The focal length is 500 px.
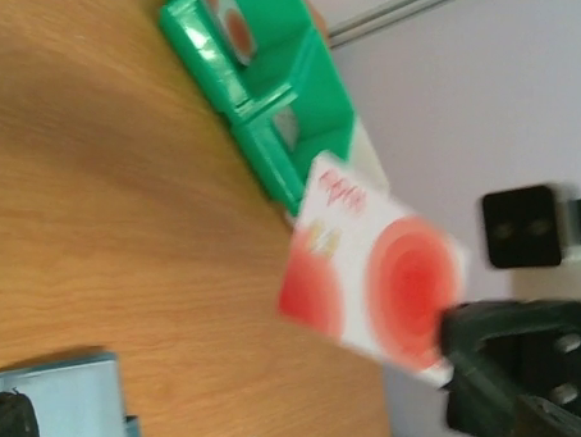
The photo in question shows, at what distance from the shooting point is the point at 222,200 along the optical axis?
473mm

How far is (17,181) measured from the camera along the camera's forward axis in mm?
287

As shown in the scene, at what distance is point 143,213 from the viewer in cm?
37.6

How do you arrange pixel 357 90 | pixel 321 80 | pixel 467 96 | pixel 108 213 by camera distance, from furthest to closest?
pixel 357 90 > pixel 467 96 > pixel 321 80 > pixel 108 213

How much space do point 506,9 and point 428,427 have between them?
2.107 feet

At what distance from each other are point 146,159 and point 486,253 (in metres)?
0.258

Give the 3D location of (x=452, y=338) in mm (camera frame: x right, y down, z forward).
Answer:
(58, 43, 180)

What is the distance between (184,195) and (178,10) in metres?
0.152

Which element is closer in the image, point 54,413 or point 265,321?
point 54,413

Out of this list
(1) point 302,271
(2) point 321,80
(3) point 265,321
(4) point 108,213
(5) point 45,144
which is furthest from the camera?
(2) point 321,80

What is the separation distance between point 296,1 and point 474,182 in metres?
0.385

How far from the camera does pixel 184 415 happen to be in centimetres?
36.2

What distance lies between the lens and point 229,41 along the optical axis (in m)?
0.537

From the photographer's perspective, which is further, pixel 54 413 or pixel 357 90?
pixel 357 90

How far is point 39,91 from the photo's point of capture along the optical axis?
316mm

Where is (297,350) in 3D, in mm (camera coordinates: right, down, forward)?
(7, 143, 536)

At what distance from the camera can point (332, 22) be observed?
897 millimetres

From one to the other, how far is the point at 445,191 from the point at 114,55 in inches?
21.69

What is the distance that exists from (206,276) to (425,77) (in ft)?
1.872

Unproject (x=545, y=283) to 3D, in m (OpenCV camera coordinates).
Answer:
(0.124, 0.032, 0.248)

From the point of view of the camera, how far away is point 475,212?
0.758 m

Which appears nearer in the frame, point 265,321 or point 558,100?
point 265,321

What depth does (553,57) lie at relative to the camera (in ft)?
2.449
